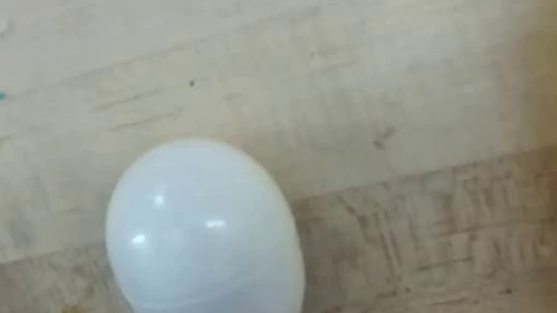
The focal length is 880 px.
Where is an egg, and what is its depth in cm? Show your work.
Location: (201, 234)
Edge pixels: (116, 279), (297, 234)
Span in pixels = √((297 − 116)² + (279 − 234)²) = 187 px
True span ≈ 4.4 cm
Distance = focal length × true span / span in pixels = 880 × 4.4 / 187 = 20.7 cm
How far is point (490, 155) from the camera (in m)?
0.212
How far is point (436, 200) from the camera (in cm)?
22.0
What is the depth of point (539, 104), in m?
0.203
